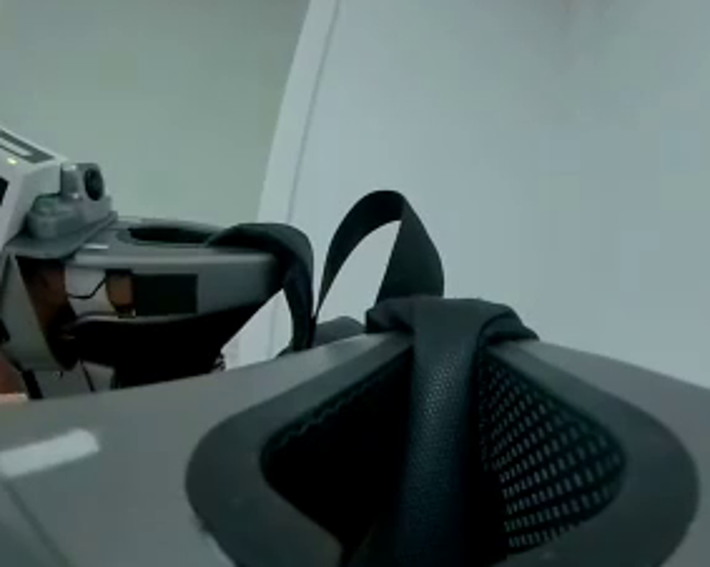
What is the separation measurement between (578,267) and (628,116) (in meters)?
0.566

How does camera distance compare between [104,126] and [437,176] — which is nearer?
[437,176]

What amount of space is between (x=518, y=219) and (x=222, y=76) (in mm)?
1362

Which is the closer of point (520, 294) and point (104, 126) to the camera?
point (520, 294)

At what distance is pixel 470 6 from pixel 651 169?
3.176 ft

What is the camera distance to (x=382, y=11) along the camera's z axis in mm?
1199

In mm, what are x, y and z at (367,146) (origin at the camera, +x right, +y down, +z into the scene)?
(32, -479, 1299)

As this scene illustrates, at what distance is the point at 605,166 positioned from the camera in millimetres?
1047

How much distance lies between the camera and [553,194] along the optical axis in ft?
4.285

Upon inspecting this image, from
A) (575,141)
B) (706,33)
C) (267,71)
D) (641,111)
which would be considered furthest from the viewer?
(267,71)

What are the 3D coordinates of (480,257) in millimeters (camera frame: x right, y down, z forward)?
(455, -84, 1356)

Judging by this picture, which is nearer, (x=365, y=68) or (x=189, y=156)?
(x=365, y=68)

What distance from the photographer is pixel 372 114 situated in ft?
4.187

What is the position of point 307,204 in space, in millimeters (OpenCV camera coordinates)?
(-173, -270, 1345)

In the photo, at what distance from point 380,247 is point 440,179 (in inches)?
12.91

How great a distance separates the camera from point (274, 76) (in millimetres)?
1448

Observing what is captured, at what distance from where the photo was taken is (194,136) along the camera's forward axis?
4.967ft

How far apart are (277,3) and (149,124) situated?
0.763 m

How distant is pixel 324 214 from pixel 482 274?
0.616 metres

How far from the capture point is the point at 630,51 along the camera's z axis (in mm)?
867

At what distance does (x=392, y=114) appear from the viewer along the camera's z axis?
4.176 ft

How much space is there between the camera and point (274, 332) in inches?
56.34

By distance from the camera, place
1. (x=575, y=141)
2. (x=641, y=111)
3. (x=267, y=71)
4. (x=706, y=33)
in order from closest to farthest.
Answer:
1. (x=706, y=33)
2. (x=641, y=111)
3. (x=575, y=141)
4. (x=267, y=71)
